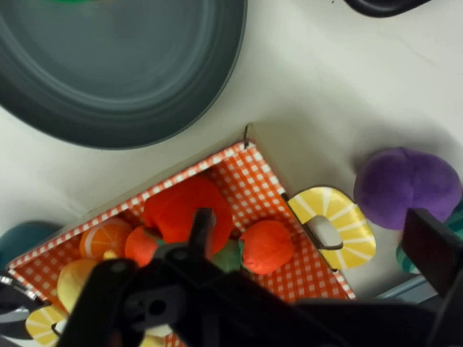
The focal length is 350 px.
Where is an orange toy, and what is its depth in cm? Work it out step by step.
Pixel: (268, 252)
Opposite edges: (242, 258), (289, 234)
Size in the image = sqrt((289 - 242)^2 + (258 - 234)^2) = 53 px
Real size ≈ 5.1 cm
Distance from the camera = focal length * real size / size in the image = 350 * 5.1 / 53 = 33.7 cm
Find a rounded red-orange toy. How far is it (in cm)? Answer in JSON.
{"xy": [142, 242], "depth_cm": 33.9}
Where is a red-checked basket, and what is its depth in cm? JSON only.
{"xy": [236, 167], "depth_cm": 34.4}
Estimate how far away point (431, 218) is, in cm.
14.2
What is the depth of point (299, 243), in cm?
37.0
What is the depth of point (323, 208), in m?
0.244
